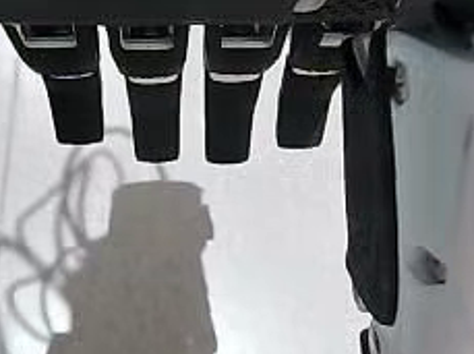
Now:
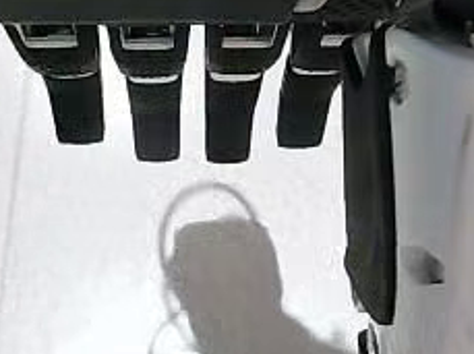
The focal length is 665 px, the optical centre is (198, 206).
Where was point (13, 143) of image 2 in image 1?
[1, 143]
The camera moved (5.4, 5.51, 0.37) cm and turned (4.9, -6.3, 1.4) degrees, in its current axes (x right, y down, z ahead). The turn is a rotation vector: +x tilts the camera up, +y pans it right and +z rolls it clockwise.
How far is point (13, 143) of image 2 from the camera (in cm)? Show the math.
In image 1: (1, 143)
Lens distortion: small
Corrected for the turn = (1, 143) rotated by (-4.9, 6.3, -1.4) degrees = (78, 205)
Disparity in x = 78 - 13 = 65 px
Pixels from centre = 78 - 198 = -120 px
Depth = (focal length * move right - pixels from centre * move ahead) / disparity = (665 * 5.4 - (-120) * 0.37) / 65 = (3591 - (-44.4)) / 65 = 3635.4 / 65 = 55.9 cm
